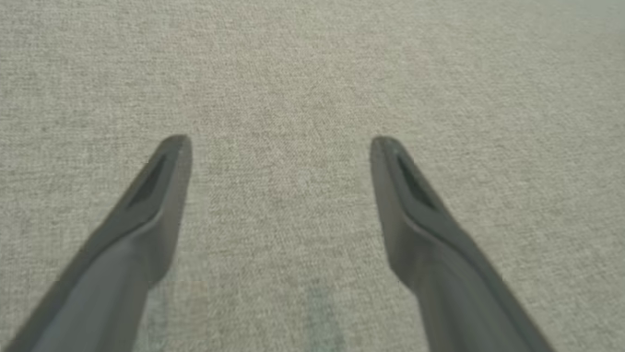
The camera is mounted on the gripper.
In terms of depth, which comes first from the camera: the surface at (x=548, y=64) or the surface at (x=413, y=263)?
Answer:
The surface at (x=413, y=263)
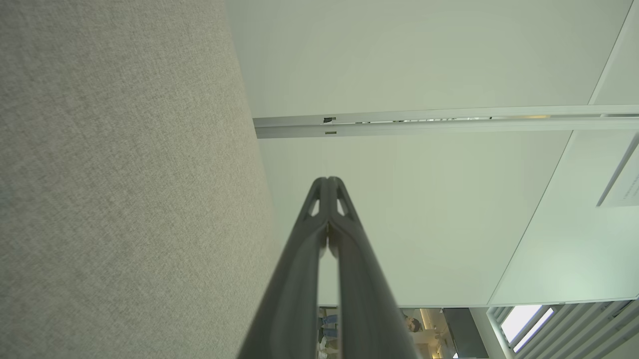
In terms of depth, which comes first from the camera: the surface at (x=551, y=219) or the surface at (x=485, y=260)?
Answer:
The surface at (x=551, y=219)
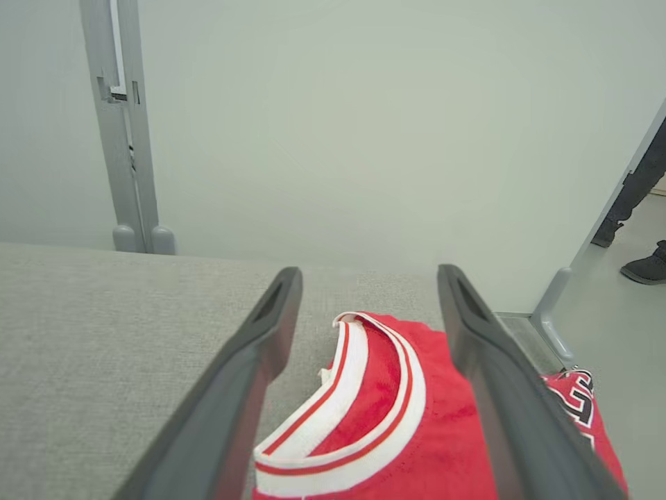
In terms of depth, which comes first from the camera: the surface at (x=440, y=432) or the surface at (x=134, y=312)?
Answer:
The surface at (x=440, y=432)
